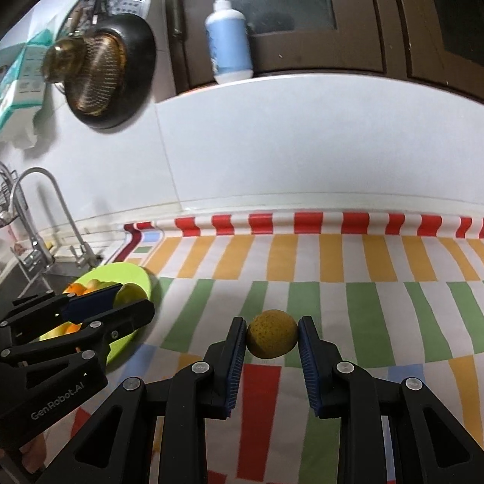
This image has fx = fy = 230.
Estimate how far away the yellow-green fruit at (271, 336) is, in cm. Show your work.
Real span ≈ 2.4 cm
Opposite edges: (271, 309), (271, 358)
Span in pixels = 358 - 309 = 49 px
Distance from the camera = focal length · real span / span in pixels = 230 · 2.4 / 49 = 11.3 cm
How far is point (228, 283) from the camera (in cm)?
30.0
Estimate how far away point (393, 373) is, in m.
0.18
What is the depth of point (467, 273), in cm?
25.4
